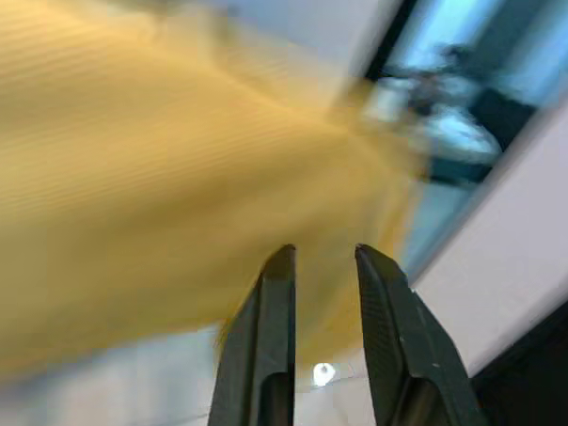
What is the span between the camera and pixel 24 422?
0.83m

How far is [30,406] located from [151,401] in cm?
25.5

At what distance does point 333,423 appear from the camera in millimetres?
905

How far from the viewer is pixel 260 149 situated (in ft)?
0.30

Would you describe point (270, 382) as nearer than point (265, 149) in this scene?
Yes

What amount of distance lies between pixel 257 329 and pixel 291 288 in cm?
1.3

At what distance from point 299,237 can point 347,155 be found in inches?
1.00

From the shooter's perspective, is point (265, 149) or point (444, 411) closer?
point (444, 411)

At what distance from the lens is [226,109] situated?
0.09 meters

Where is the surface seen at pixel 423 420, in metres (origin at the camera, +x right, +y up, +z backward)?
(0.025, -0.038, -0.069)

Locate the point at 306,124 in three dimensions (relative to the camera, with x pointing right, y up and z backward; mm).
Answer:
(6, 22, -93)

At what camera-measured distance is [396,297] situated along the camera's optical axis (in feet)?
0.26

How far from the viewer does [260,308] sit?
0.252 ft

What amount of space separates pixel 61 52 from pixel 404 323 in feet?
0.28

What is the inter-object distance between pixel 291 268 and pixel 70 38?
0.07 m

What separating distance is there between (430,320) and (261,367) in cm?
3.5

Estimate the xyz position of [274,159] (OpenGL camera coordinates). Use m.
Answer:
(-0.002, 0.013, -0.093)

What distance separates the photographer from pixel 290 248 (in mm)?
90

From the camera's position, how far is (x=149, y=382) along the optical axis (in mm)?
881

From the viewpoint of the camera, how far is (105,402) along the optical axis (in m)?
0.85
